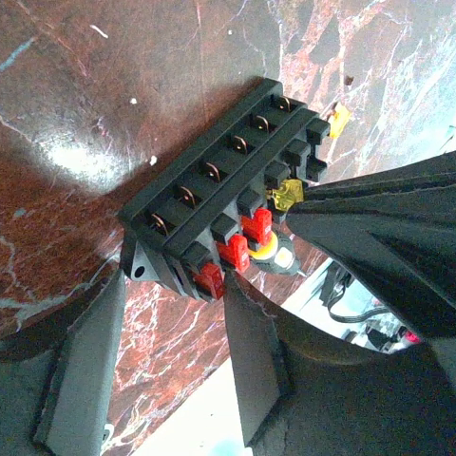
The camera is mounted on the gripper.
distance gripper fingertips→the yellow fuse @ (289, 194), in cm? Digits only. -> 6
